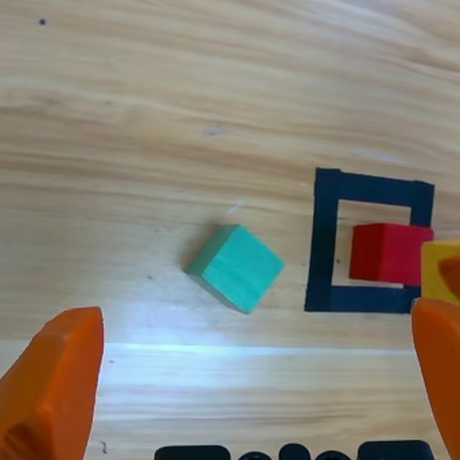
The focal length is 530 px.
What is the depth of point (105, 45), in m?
0.328
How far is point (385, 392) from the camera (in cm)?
41.1
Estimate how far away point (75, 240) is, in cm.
33.2
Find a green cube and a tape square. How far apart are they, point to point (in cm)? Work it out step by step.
Green cube: at (236, 266), depth: about 32.3 cm
Tape square: at (326, 244), depth: about 38.5 cm
Difference across the image: about 6.9 cm
Depth difference = 38.5 - 32.3 = 6.2 cm
Straight-line distance = sqrt(difference across the image^2 + depth difference^2) = sqrt(6.9^2 + 6.2^2) = 9.3 cm
